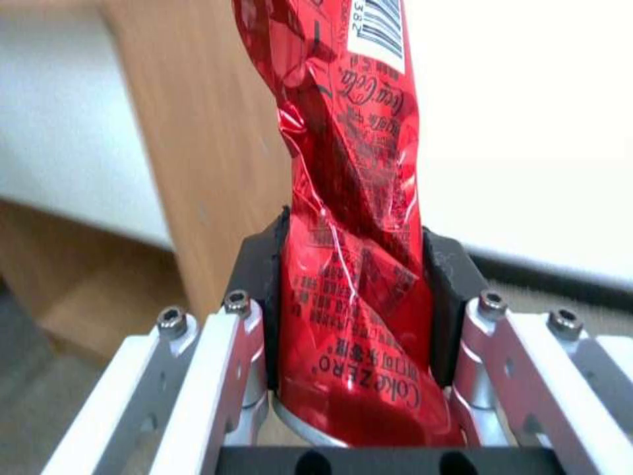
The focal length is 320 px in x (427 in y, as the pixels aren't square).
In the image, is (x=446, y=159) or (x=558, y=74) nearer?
(x=558, y=74)

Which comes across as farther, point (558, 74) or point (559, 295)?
point (559, 295)

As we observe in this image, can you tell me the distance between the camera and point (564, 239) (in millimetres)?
560

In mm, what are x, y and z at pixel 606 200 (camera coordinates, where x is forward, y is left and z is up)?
(509, -468, 47)

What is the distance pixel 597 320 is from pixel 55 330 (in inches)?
36.80

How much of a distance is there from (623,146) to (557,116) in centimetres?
9.6

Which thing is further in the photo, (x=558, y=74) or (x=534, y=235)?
(x=534, y=235)

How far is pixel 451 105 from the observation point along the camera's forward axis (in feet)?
1.761

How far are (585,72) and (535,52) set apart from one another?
0.070m

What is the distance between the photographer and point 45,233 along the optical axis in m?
0.530

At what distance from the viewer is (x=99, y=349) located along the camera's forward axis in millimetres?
502

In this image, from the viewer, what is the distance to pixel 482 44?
482 millimetres

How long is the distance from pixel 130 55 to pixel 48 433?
0.502 meters

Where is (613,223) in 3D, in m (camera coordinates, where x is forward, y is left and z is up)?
(0.520, -0.489, 0.020)

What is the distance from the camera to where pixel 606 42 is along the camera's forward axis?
43.0 cm

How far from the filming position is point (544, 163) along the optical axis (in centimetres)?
52.0

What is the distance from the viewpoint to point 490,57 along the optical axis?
19.13 inches

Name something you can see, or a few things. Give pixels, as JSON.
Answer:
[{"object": "crushed red can", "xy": [349, 218]}]
